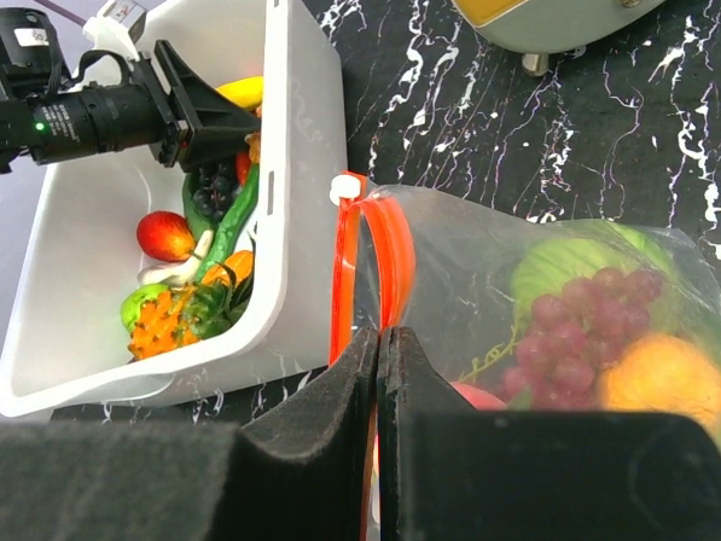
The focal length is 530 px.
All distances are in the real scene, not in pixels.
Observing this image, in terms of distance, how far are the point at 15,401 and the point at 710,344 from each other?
0.52 m

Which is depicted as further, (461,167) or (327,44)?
(327,44)

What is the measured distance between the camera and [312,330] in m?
0.40

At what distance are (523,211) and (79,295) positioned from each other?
1.424 ft

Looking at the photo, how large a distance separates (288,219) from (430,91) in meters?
0.25

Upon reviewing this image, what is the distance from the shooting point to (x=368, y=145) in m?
0.54

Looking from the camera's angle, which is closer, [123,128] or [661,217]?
[661,217]

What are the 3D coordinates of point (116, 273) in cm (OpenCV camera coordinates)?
(-25.9, 0.4, 58.4)

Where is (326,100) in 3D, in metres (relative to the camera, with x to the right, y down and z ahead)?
(-0.032, -0.164, 0.514)

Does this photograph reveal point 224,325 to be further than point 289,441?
Yes

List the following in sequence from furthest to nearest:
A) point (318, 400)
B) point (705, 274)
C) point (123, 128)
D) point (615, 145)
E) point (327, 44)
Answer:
point (327, 44) → point (123, 128) → point (615, 145) → point (705, 274) → point (318, 400)

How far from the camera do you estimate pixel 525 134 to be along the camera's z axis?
44.3 cm

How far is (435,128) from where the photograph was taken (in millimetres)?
502

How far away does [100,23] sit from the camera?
0.51 m

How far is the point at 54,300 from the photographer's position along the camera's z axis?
0.52 meters

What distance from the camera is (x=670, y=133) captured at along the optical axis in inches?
14.64

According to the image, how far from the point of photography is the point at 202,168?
63.0cm

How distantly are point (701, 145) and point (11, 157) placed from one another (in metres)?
0.52

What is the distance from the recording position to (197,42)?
0.61m

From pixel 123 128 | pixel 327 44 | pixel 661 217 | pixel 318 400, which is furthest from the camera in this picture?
pixel 327 44

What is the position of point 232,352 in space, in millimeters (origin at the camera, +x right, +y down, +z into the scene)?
(-78, 51, 332)

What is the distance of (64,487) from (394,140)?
515 mm

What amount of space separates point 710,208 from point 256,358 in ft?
1.11
